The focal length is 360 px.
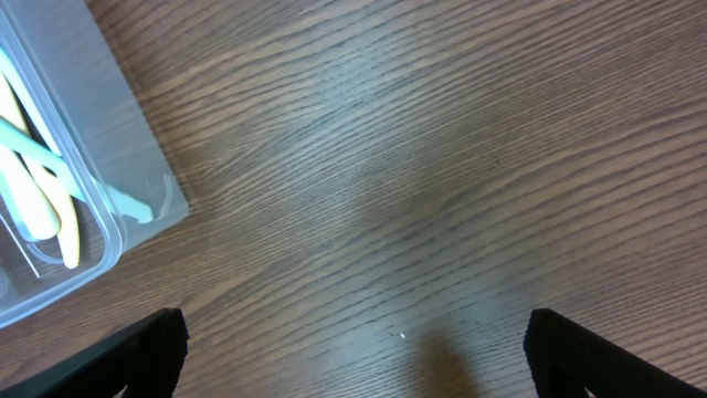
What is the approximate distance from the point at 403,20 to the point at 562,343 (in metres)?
0.23

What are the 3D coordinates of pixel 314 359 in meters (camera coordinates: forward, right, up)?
(0.300, -0.030, -0.136)

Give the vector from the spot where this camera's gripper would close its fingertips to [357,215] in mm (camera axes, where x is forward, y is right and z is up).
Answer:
(181, 6, 22)

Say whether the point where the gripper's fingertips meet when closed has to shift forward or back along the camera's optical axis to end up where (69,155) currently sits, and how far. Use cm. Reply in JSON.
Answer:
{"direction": "forward", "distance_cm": 9.1}

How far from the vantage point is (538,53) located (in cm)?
24.5

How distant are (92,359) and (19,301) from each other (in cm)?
36.3

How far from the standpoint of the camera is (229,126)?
0.28m

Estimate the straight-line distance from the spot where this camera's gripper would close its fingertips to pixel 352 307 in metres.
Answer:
0.20

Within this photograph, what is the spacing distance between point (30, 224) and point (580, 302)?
0.44 metres

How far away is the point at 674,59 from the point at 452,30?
0.15 meters

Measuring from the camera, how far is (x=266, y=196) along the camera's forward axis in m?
0.28

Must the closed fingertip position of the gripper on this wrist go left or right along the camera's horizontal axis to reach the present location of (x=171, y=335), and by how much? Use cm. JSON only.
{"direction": "left", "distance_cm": 4.4}

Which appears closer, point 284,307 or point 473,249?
point 473,249

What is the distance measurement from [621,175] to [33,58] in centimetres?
36.8

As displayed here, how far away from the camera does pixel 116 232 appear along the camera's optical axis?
0.621 feet

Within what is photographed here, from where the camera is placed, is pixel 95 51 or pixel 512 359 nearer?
pixel 95 51

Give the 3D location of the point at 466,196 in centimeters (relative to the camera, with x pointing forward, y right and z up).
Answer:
(26.5, 8.6, 0.1)

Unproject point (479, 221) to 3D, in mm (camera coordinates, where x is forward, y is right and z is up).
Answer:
(267, 97, -18)

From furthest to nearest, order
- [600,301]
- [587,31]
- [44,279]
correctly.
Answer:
[44,279]
[600,301]
[587,31]

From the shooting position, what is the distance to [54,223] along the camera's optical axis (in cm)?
29.1

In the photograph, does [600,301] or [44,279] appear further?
[44,279]

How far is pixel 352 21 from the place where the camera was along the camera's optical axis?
9.99 inches

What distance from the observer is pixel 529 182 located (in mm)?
259

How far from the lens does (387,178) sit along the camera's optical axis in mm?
269

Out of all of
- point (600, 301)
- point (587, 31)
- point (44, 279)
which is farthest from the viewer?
point (44, 279)

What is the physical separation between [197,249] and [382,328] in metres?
0.17

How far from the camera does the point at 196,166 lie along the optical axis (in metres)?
0.28
